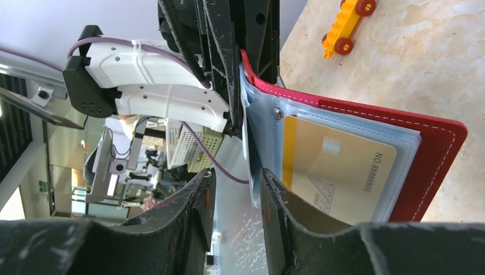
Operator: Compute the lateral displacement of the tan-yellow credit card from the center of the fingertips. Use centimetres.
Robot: right 5.1 centimeters
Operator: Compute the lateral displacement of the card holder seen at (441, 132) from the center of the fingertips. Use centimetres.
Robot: right 8.2 centimeters
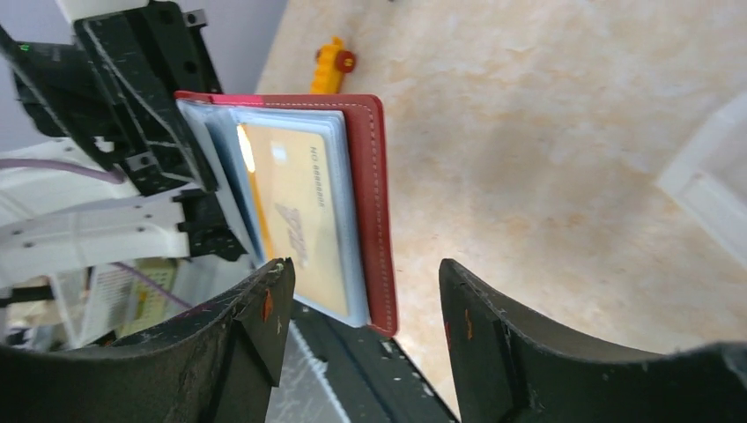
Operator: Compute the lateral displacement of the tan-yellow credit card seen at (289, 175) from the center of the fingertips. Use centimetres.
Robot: left 3.1 centimeters
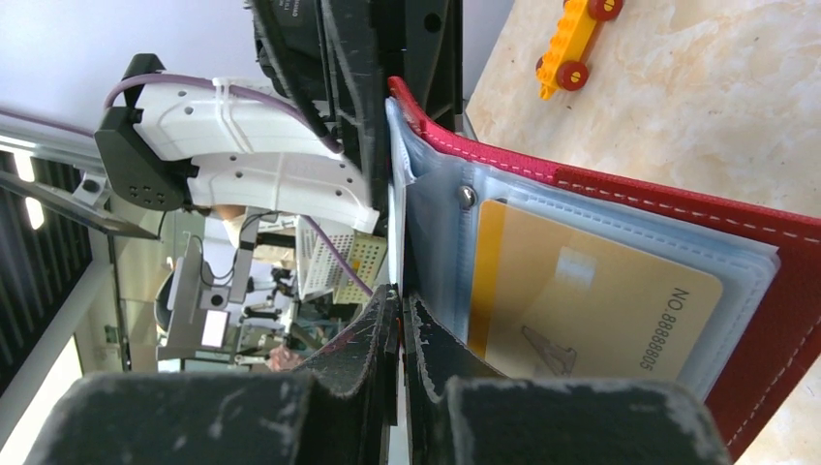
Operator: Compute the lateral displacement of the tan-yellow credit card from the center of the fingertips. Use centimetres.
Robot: right 5.2 centimeters
